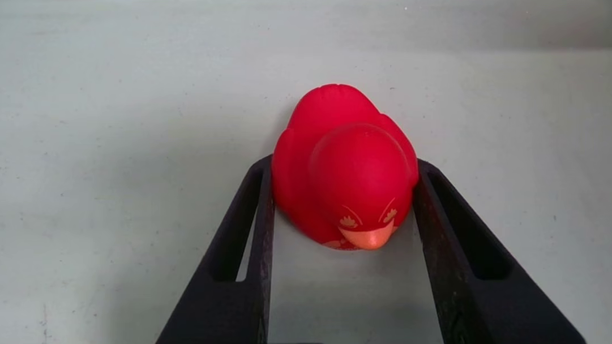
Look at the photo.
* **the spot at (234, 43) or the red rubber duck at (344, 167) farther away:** spot at (234, 43)
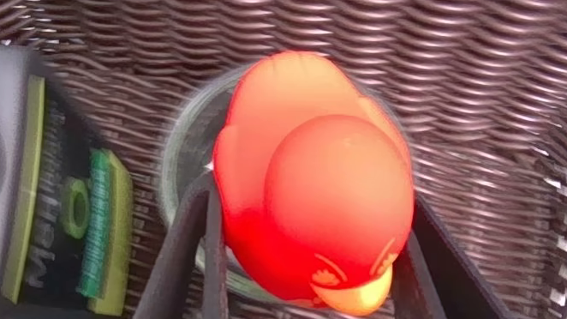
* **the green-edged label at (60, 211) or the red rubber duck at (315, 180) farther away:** green-edged label
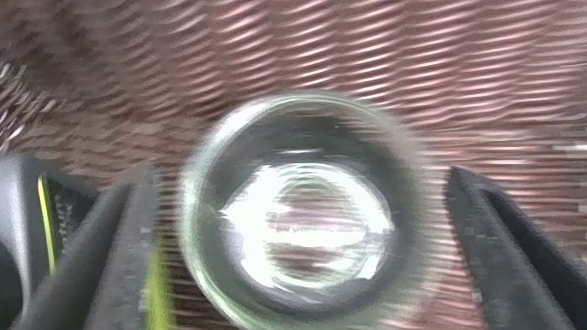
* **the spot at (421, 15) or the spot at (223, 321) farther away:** spot at (223, 321)
